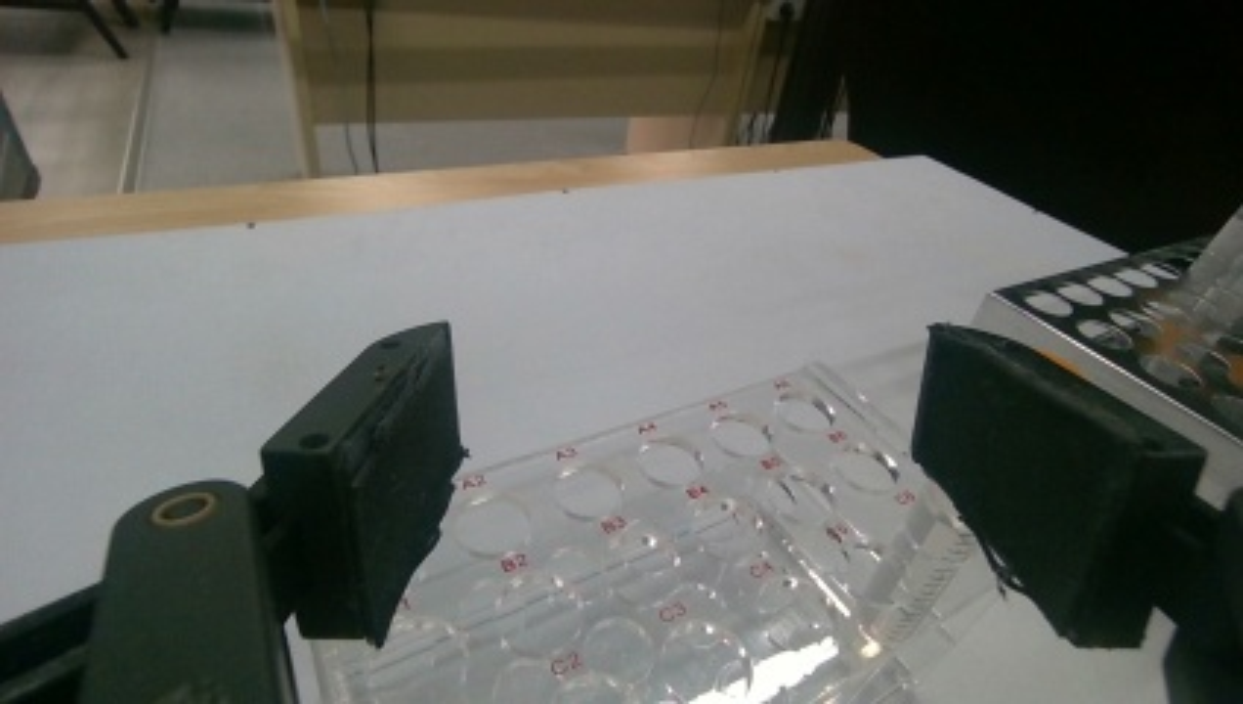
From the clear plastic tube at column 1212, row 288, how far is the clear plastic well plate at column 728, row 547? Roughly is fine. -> roughly 11 inches
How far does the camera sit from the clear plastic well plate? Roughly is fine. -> roughly 6 inches
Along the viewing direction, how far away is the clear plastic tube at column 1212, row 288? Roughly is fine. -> roughly 11 inches
